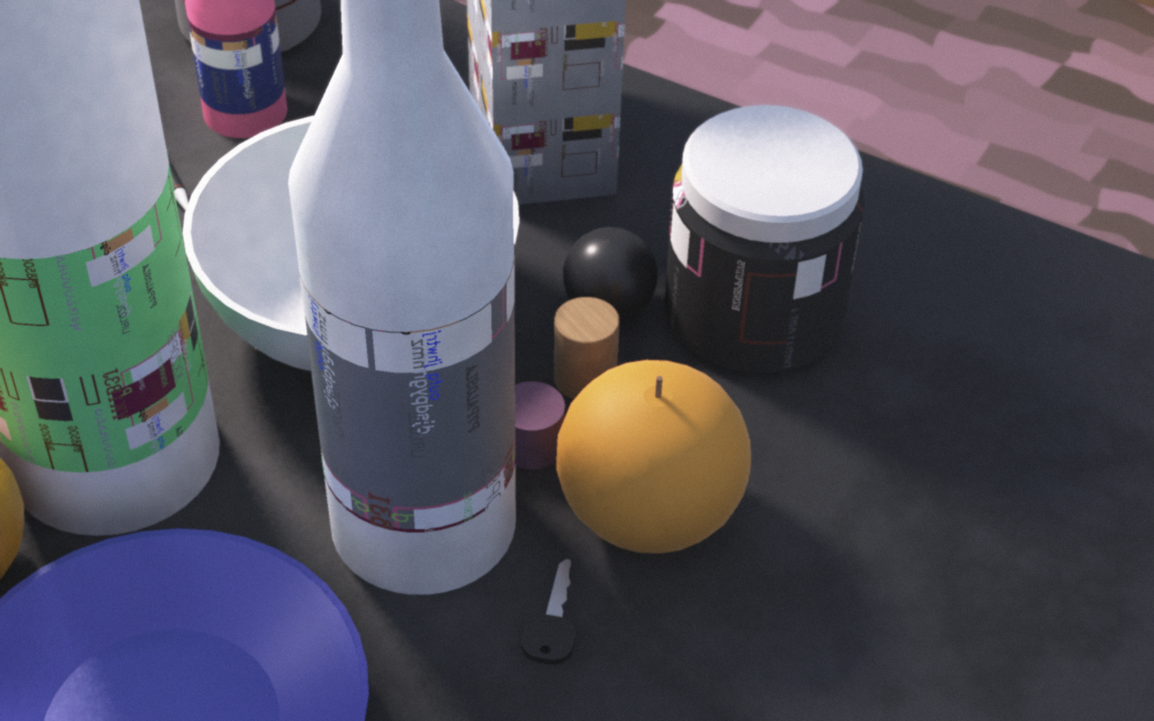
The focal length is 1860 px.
Prompt: Between the key @ x=551, y=625 and the surface at x=263, y=149, what's closest to the camera? Reply in plain English.
Response: Of the two, the key @ x=551, y=625 and the surface at x=263, y=149, the one nearest the camera is the key @ x=551, y=625.

Prompt: How far is the jar @ x=763, y=238 located from the key @ x=551, y=625? Use centimetres. Reply in plain English.
Response: The straight-line distance between the jar @ x=763, y=238 and the key @ x=551, y=625 is 18.1 cm.

Prompt: The jar @ x=763, y=238 vs the surface at x=21, y=300: is the first one nearer the camera? Reply YES or NO.
Response: NO.

Prompt: Determine the distance from the ball @ x=611, y=270 to the surface at x=21, y=300. Use centimetres. Reply in plain English.
Response: The vector from the ball @ x=611, y=270 to the surface at x=21, y=300 has a length of 26.4 cm.

